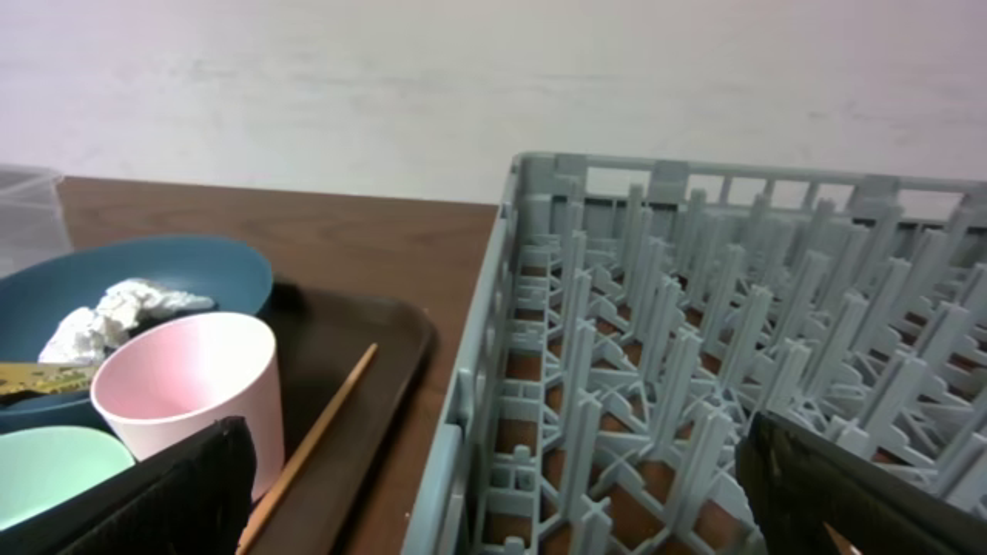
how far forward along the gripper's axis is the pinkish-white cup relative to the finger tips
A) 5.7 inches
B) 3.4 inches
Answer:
A)
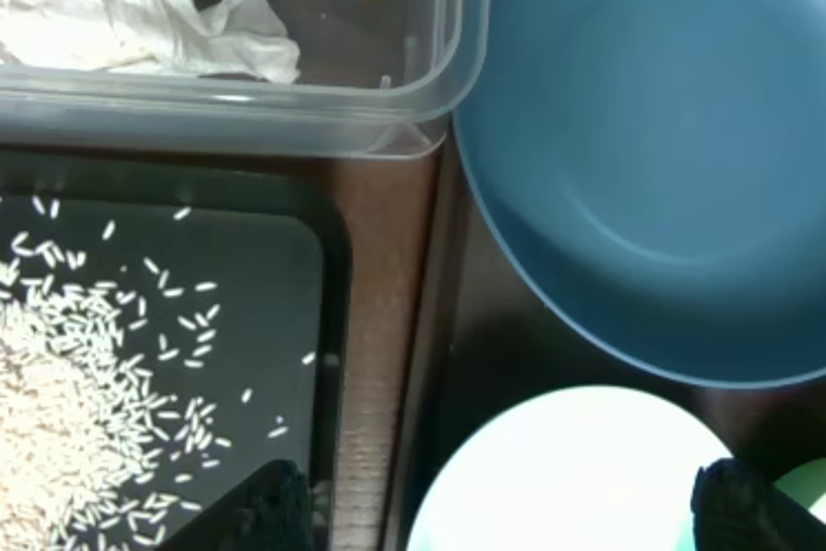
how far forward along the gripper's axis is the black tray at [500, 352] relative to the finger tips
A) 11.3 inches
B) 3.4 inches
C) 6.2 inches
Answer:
C)
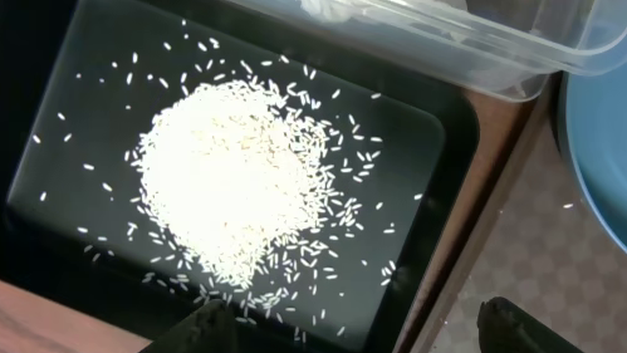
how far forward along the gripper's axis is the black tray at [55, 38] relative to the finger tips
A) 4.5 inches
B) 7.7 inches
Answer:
B)
